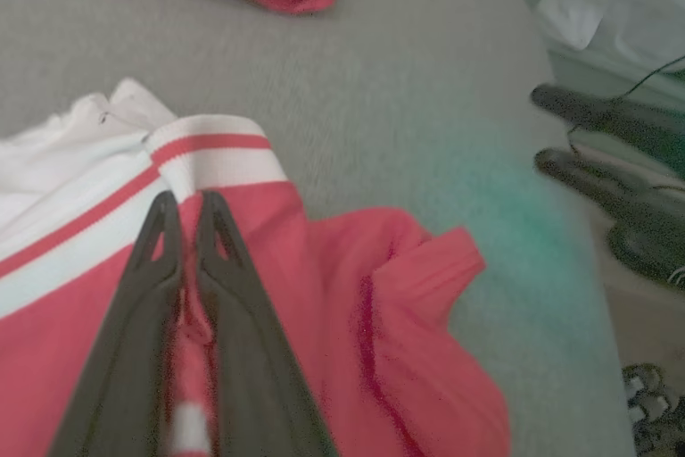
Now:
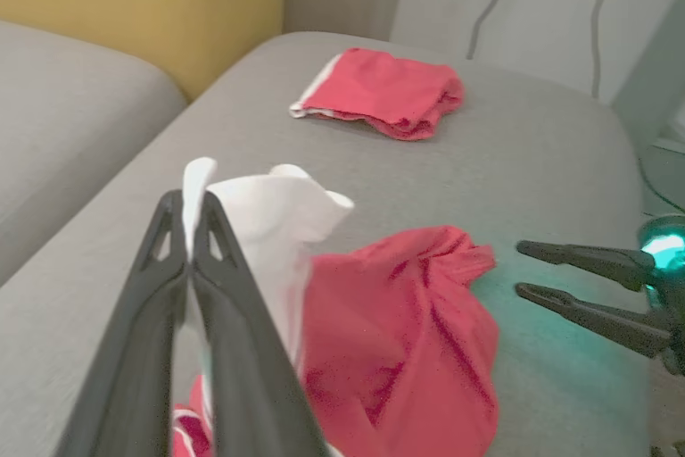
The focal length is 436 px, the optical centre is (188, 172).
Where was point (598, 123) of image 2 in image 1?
[516, 0]
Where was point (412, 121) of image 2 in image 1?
out of view
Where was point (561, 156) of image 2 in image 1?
[491, 44]
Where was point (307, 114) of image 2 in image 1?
out of view
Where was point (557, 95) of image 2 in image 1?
out of view
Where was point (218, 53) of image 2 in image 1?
out of view
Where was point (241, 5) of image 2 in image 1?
out of view
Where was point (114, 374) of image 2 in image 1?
on the gripper
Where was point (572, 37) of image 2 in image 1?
out of view
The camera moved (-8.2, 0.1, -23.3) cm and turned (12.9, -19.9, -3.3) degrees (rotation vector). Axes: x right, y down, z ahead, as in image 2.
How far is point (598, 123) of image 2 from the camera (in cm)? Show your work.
In image 1: (516, 0)
Lens distortion: too large to triangulate
Estimated depth ≈ 51.4 cm
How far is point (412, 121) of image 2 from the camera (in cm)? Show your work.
In image 1: out of view, so can't triangulate
Estimated depth ≈ 46.7 cm
